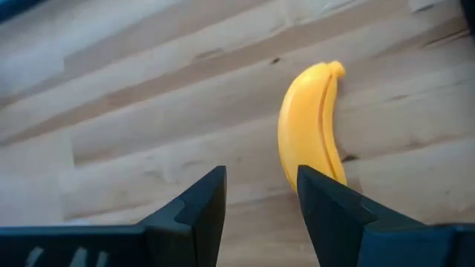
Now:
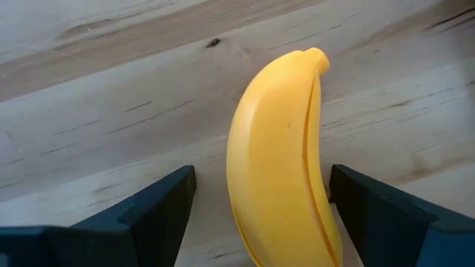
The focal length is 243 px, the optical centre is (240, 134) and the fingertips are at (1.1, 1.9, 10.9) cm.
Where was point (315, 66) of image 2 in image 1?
[332, 73]
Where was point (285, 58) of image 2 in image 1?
[316, 67]
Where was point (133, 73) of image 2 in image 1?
[228, 79]
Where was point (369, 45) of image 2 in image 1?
[379, 58]
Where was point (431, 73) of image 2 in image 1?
[426, 76]
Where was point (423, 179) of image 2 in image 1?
[417, 150]
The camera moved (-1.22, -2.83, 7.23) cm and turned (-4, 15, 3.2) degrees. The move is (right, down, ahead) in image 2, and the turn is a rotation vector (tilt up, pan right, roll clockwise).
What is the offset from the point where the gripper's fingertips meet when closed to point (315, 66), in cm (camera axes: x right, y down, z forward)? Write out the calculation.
Same point in image 1: (332, 73)
Lens distortion: small
Without the rotation = (332, 73) rotated by (4, -15, -3.2) degrees = (262, 56)
Disparity in x = 262 − 315 = -53 px
Pixels from centre = 262 − 240 = 22 px
Depth = (focal length × move right − pixels from centre × move ahead) / disparity = (243 × (-1.22) − 22 × 7.23) / (-53) = (-296.46 − 159.06) / (-53) = -455.52 / (-53) = 8.6 cm
Right of the camera = (x − centre x) × depth / focal length = (315 − 240) × 8.6 / 243 = 2.7 cm
Down from the camera = (y − centre y) × depth / focal length = (66 − 134) × 8.6 / 243 = -2.4 cm
Offset = (right, down, depth) − fingertips = (2.7, -2.4, 8.6) − (1.1, 1.9, 10.9) = (1.6, -4.3, -2.3) cm
Would closing now pinch that exact spot? no
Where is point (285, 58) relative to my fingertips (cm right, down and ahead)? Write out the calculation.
Same point in image 1: (316, 67)
Lens distortion: small
Without the rotation = (316, 67) rotated by (4, -15, -3.2) degrees = (247, 49)
Disparity in x = 247 − 285 = -38 px
Pixels from centre = 247 − 240 = 7 px
Depth = (focal length × move right − pixels from centre × move ahead) / disparity = (243 × (-1.22) − 7 × 7.23) / (-38) = (-296.46 − 50.61) / (-38) = -347.07 / (-38) = 9.1 cm
Right of the camera = (x − centre x) × depth / focal length = (285 − 240) × 9.1 / 243 = 1.7 cm
Down from the camera = (y − centre y) × depth / focal length = (58 − 134) × 9.1 / 243 = -2.8 cm
Offset = (right, down, depth) − fingertips = (1.7, -2.8, 9.1) − (1.1, 1.9, 10.9) = (0.6, -4.7, -1.8) cm
Would closing now pinch that exact spot? no
